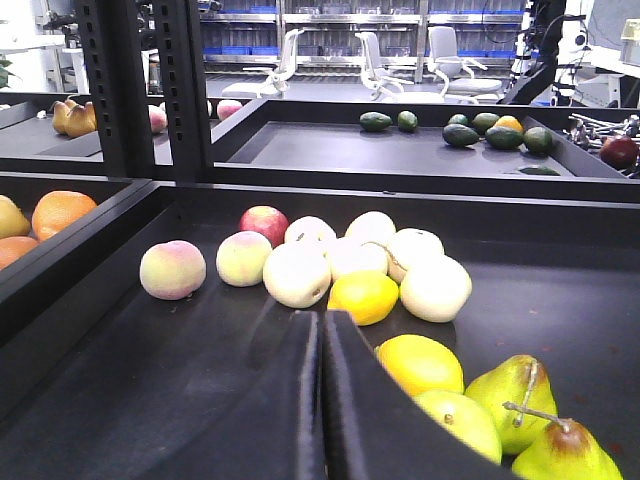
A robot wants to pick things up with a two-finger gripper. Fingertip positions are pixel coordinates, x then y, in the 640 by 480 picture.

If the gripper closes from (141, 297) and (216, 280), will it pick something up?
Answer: No

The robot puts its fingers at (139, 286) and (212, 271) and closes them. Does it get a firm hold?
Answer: No

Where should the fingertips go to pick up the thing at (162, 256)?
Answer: [[137, 276], [208, 262]]

